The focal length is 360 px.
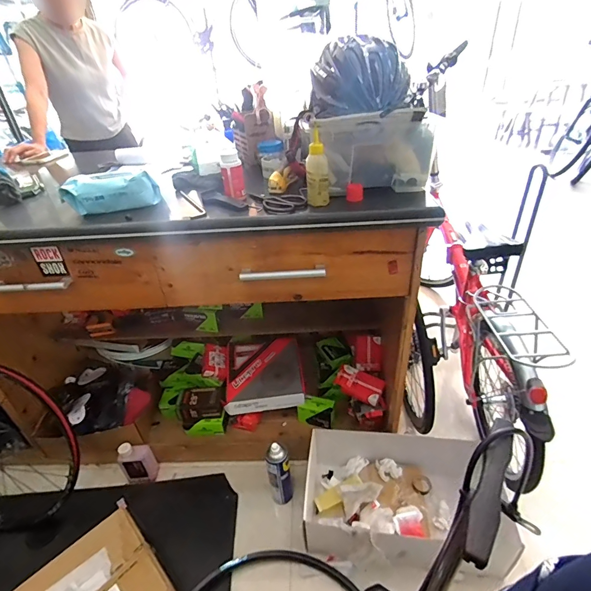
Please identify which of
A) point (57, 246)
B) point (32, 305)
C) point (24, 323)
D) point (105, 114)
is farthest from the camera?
point (105, 114)

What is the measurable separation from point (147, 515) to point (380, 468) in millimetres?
736

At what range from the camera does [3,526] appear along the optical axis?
1.11 metres

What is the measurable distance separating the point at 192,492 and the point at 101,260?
2.664 feet

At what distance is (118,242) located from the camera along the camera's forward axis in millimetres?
776

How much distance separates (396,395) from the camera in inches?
42.62

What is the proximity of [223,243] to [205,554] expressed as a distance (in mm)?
876

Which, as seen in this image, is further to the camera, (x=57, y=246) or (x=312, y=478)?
(x=312, y=478)

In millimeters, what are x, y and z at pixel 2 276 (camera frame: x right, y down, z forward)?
(-670, -42, 830)

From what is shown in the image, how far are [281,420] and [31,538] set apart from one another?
0.84 metres

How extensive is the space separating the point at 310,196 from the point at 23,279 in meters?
0.68

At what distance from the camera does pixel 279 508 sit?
1.12 metres

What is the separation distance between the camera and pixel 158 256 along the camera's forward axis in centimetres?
79.5

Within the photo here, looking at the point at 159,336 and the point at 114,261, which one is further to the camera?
the point at 159,336

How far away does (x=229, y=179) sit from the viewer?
2.519 feet

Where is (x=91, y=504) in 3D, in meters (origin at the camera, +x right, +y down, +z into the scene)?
(-0.660, 0.676, 1.175)

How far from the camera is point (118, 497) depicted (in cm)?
118.4

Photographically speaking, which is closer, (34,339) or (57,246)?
(57,246)

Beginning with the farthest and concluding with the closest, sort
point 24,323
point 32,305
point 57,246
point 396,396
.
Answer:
point 24,323 → point 396,396 → point 32,305 → point 57,246

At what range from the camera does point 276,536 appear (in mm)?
1085

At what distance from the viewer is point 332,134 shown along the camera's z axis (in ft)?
2.28

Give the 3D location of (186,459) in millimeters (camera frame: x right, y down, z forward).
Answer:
(-374, 567, 1252)

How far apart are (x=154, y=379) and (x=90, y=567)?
1.800 ft
